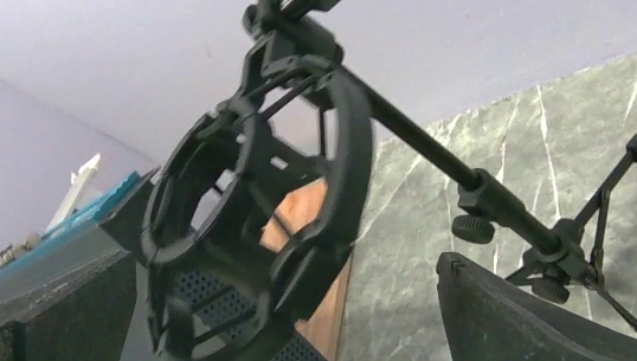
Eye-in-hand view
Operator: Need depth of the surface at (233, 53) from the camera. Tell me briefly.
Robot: Close to 22.1 inches.
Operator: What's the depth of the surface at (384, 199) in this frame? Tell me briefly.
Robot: Approximately 22.2 inches.
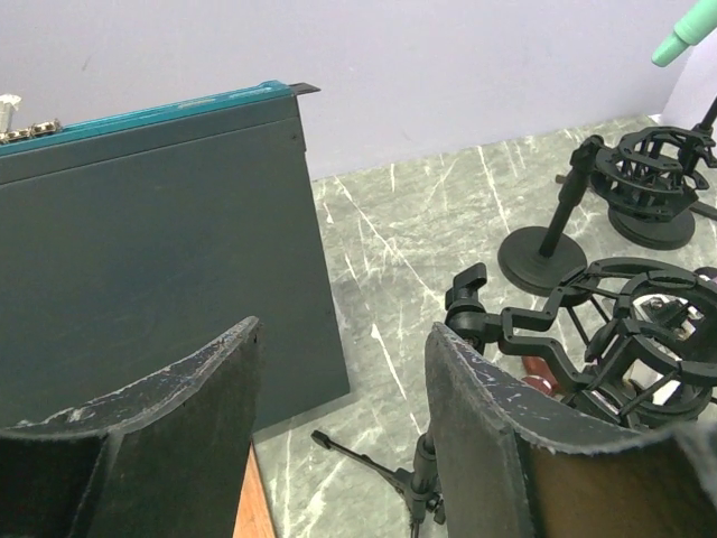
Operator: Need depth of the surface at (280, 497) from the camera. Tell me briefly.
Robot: Close to 17.2 inches.
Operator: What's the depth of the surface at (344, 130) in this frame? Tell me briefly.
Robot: Approximately 27.2 inches.
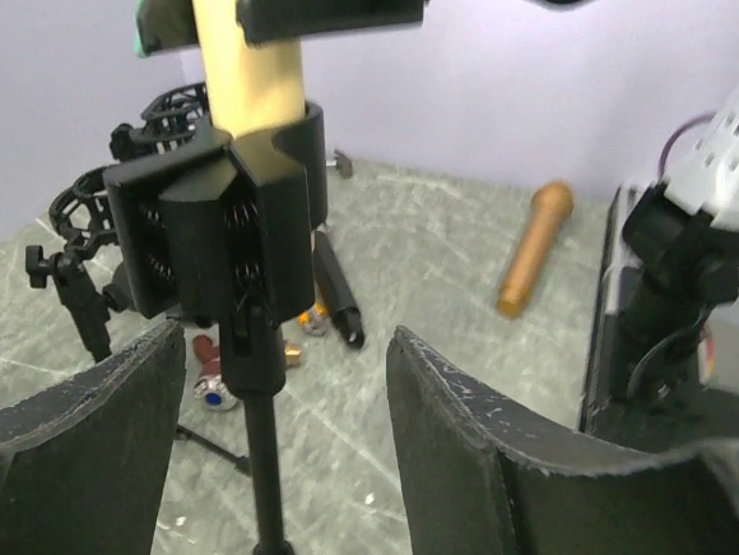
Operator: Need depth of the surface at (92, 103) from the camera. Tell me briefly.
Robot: Close to 30.1 inches.
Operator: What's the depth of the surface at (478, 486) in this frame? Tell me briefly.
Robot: Approximately 2.8 inches.
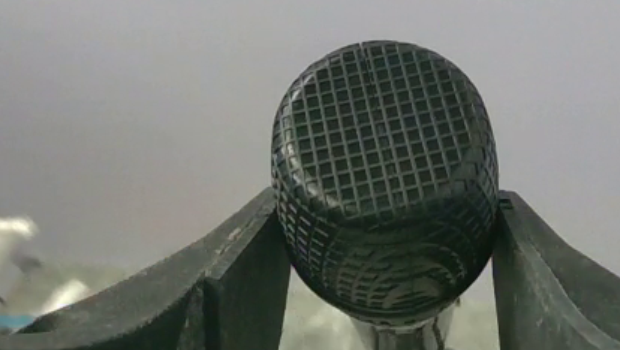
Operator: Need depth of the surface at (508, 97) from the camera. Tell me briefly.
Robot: Close to 21.1 inches.
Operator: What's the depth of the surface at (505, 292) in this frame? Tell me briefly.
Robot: Approximately 4.4 inches.
